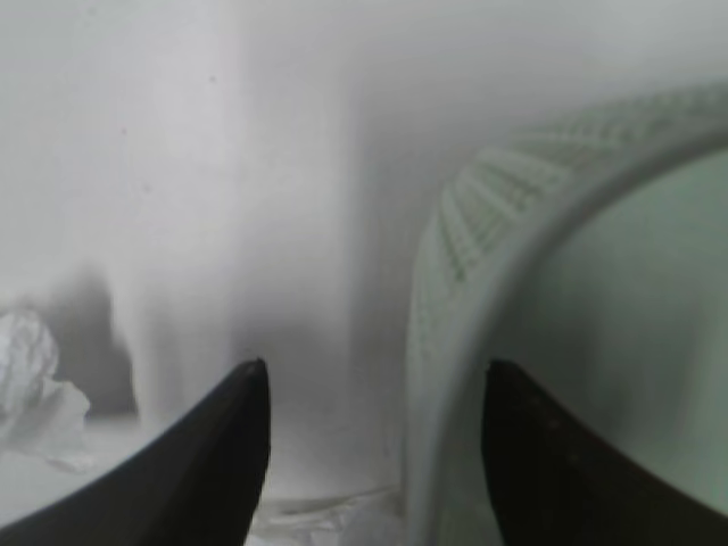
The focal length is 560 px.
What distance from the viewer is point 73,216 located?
136 millimetres

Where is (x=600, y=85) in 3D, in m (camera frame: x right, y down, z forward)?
(0.053, -0.039, 0.129)

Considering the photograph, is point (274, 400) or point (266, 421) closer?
point (266, 421)

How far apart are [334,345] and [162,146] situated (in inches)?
2.52

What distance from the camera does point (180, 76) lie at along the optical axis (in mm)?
127

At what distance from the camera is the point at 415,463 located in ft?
0.501

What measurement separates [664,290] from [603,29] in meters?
0.063

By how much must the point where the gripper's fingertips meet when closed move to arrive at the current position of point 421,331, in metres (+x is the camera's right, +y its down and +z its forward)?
(0.012, -0.013, 0.024)

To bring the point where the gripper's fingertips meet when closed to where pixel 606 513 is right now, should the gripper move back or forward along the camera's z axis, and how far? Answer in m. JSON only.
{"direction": "back", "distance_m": 0.053}

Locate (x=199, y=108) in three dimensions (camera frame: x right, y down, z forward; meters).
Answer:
(-0.039, -0.034, 0.129)

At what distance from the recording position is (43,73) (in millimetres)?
126

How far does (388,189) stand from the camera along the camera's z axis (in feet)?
0.439

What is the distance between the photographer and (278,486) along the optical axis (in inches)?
6.09

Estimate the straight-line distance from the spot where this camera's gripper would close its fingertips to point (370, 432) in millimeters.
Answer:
34

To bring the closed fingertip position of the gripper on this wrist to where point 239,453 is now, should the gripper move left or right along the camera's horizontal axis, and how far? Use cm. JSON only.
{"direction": "left", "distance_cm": 2.4}

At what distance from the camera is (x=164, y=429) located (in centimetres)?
14.9

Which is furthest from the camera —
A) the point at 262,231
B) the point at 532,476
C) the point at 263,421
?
the point at 262,231

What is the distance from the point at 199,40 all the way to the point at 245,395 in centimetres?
7.9

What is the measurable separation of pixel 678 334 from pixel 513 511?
0.229ft

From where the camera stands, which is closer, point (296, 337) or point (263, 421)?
point (263, 421)

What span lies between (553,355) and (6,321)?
0.125 m

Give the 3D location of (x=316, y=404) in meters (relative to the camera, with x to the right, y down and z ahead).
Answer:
(-0.013, 0.039, 0.148)

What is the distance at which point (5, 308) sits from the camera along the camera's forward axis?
14.3 centimetres

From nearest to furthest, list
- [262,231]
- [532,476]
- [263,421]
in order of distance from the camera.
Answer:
[532,476], [263,421], [262,231]

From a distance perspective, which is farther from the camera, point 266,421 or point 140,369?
point 140,369

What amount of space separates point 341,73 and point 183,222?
0.052m

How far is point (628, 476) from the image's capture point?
7.7 centimetres
